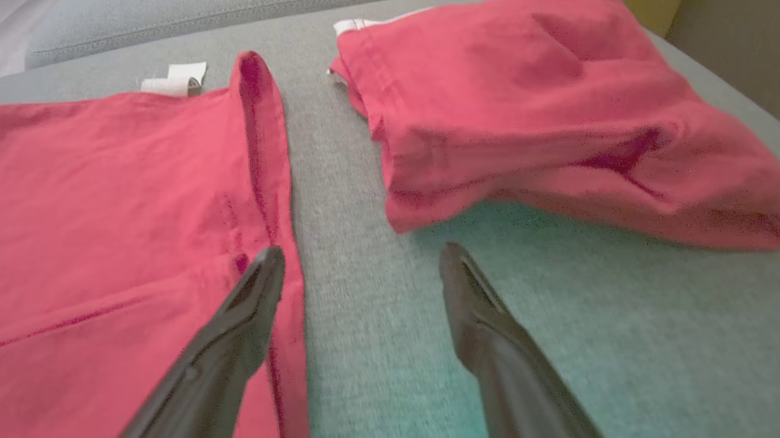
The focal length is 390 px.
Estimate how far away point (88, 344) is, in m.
0.132
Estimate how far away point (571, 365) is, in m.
0.124
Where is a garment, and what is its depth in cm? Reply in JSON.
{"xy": [525, 102], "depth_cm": 13.8}
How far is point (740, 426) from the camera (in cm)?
11.0
